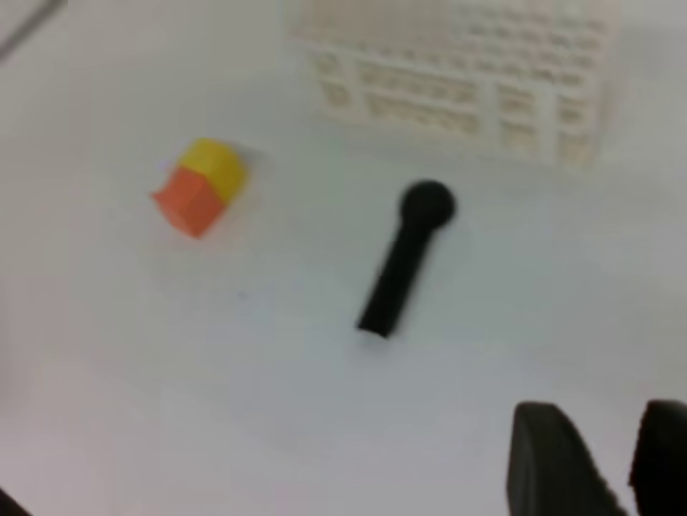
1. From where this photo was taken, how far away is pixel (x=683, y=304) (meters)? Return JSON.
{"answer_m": 0.352}
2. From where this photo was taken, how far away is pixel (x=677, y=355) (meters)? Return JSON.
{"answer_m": 0.338}
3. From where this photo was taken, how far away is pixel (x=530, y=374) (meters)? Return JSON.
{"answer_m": 0.343}
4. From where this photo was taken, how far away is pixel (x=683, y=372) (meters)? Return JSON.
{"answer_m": 0.332}
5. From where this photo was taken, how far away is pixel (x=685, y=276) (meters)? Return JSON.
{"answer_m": 0.360}
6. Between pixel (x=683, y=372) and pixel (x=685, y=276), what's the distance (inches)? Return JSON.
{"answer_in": 2.2}
